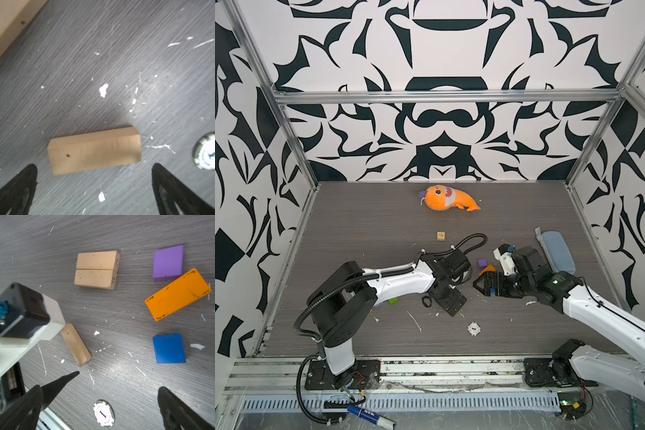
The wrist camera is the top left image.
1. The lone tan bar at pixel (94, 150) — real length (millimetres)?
~75mm.
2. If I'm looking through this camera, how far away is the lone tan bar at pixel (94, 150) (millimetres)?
~97mm.
